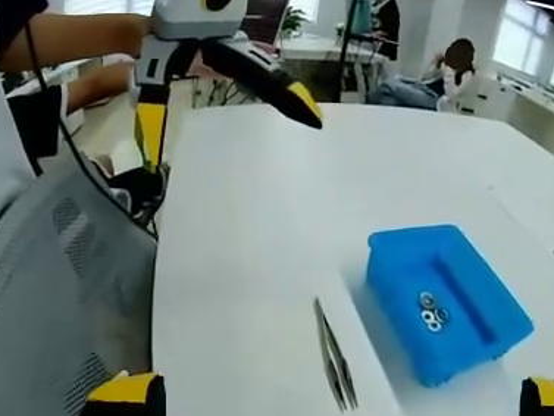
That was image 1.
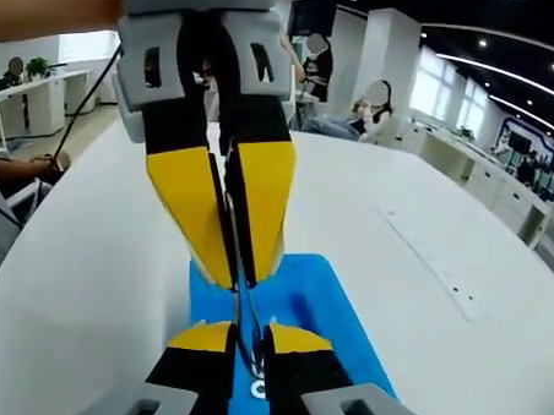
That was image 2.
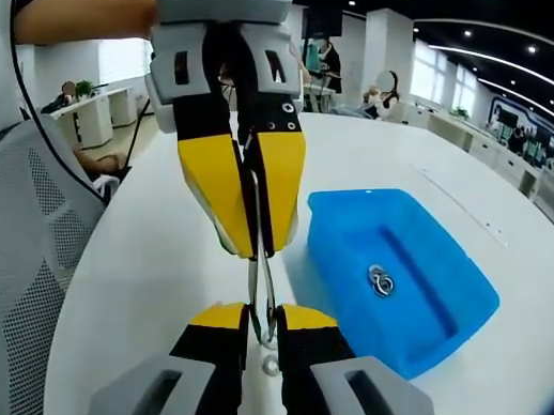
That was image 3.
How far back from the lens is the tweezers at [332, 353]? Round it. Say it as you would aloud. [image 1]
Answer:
Twenty-six centimetres.
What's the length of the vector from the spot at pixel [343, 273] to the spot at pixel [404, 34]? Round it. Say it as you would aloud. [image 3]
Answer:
Four hundred eighty-one centimetres.
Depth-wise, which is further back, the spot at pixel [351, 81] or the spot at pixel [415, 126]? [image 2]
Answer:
The spot at pixel [351, 81].
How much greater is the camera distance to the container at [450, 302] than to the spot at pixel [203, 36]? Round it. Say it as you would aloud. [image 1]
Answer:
Six centimetres.
